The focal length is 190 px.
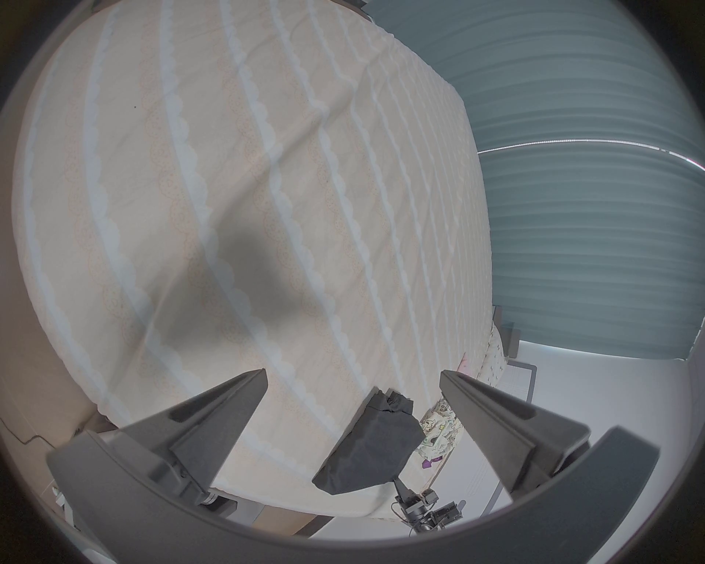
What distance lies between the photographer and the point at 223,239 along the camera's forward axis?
0.13 m

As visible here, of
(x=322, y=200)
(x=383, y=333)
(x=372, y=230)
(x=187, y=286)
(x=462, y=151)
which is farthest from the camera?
(x=462, y=151)

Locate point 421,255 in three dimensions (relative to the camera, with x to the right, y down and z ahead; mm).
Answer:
(132, -51, 346)

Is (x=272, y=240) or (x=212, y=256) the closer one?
(x=212, y=256)

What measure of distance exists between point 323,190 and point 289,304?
124 millimetres

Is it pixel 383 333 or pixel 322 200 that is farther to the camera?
pixel 383 333

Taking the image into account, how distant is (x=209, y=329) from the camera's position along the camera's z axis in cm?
12.9

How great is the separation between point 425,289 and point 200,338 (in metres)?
0.37

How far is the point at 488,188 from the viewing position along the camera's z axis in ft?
3.59

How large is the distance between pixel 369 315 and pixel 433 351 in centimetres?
28.5

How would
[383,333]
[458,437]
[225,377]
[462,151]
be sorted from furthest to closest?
[462,151] → [458,437] → [383,333] → [225,377]

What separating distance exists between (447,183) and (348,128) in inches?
13.50

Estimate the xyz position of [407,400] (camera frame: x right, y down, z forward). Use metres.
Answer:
(0.118, 0.251, 0.355)

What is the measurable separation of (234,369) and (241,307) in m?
0.06

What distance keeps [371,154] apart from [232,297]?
24.7cm

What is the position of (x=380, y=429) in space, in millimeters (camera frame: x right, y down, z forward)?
(46, 231, 251)

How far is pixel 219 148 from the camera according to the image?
0.379ft

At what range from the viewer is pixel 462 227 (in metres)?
0.53

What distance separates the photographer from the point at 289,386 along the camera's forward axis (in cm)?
18.2

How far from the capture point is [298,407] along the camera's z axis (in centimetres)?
19.0

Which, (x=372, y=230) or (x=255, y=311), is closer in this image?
(x=255, y=311)

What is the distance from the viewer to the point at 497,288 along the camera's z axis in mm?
1427

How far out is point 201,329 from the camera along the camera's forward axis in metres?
0.12
